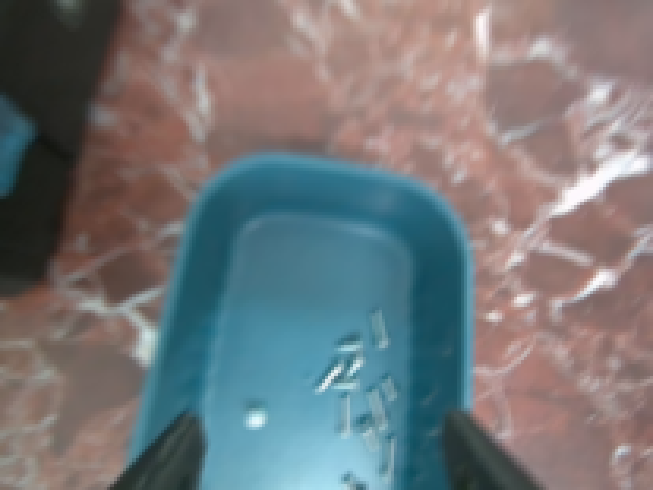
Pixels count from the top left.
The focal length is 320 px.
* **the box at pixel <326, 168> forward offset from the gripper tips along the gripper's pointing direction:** 5 inches
